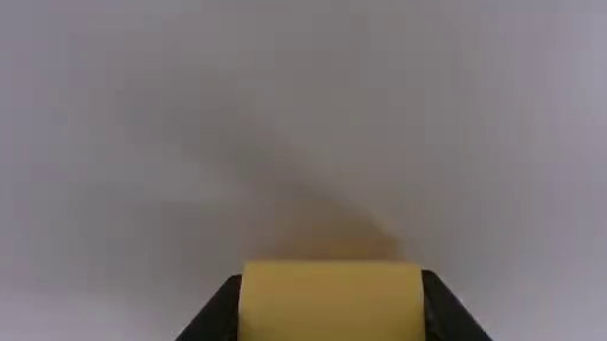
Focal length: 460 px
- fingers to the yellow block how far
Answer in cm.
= 1.7
